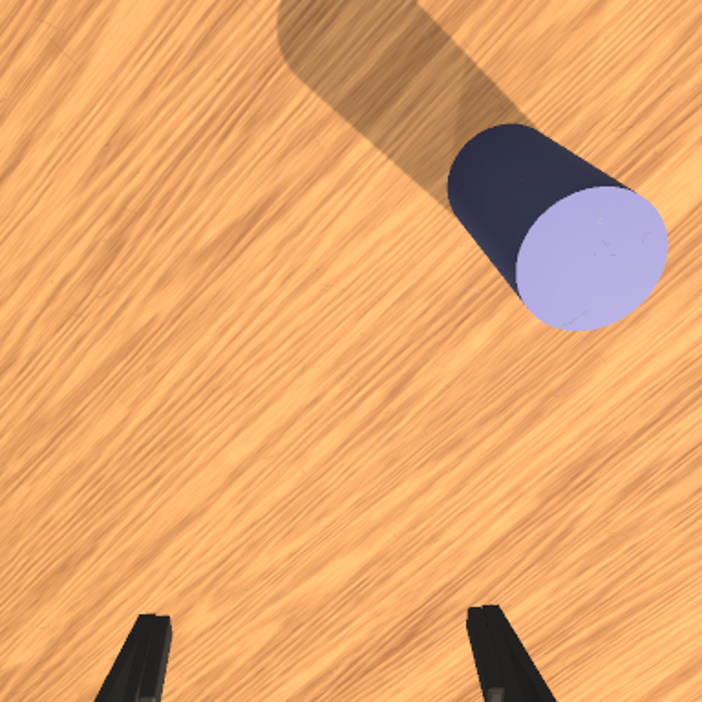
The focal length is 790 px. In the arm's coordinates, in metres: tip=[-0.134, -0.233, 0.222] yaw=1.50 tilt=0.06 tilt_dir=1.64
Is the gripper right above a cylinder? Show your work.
Cylinder: pixel (556, 227)
Spot straight below the gripper: (277, 248)
Offset right in the image ~ 0.064 m
Offset up in the image ~ 0.028 m
Image right, in the arm's axes = (cos(yaw), sin(yaw)) = (cos(1.50), sin(1.50)) = (0.071, 0.997)
Image up, in the arm's axes = (-sin(yaw), cos(yaw)) = (-0.997, 0.071)
Move = offset right * image right + offset up * image up = 0.064 * (0.071, 0.997) + 0.028 * (-0.997, 0.071) = (-0.023, 0.066) m
Goal = tip + move = (-0.134, -0.233) + (-0.023, 0.066) = (-0.157, -0.167) m
Length of the move = sqrt((-0.023)**2 + 0.066**2) = 0.070 m
Lined up (within 0.02 m)? 0.070 >= 0.02, so no
